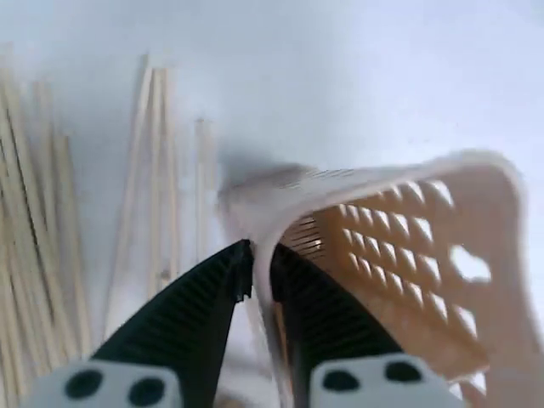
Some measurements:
Operator: Estimate the camera's range to the spot at pixel column 94, row 53. Use a full sentence.
Robot: The distance between the lens and the spot at pixel column 94, row 53 is 9.1 in.
Operator: Where along the depth axis is the spot at pixel column 525, row 116, counting from the camera? Use a full sentence.
Robot: The spot at pixel column 525, row 116 lies at roughly 11.5 in from the camera.
Operator: Checking: how far is the spot at pixel column 67, row 59 from my camera right now? Use a full sentence.
Robot: In this image, the depth of the spot at pixel column 67, row 59 is roughly 9.0 in.
Operator: What's the distance from my viewpoint to the spot at pixel column 297, row 297? Use a full sentence.
Robot: The depth of the spot at pixel column 297, row 297 is 4.2 in.
Operator: How far does the spot at pixel column 483, row 14 lie from the point of view of this shot? Use a full sentence.
Robot: In this image, the depth of the spot at pixel column 483, row 14 is roughly 11.1 in.
Operator: Please tell me the depth of the spot at pixel column 94, row 261 as seen from the camera. Use a full sentence.
Robot: Seen from the camera, the spot at pixel column 94, row 261 lies at a depth of 9.3 in.
Operator: Estimate the camera's range to the spot at pixel column 82, row 19. Use a full sentence.
Robot: From the lens, the spot at pixel column 82, row 19 is about 9.0 in away.
